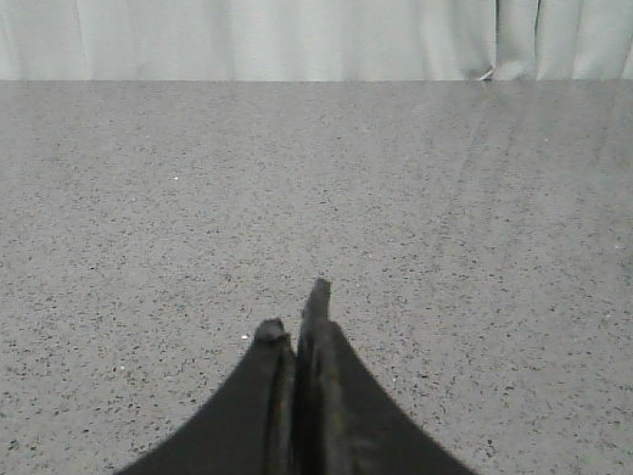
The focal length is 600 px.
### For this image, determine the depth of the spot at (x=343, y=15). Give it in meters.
about 0.747 m

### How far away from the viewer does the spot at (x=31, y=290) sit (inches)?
about 15.8 in

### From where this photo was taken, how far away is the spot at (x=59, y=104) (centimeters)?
about 69.1 cm

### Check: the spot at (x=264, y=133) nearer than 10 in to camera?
no

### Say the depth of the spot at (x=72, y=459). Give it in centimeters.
about 29.2 cm

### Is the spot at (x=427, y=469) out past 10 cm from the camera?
no

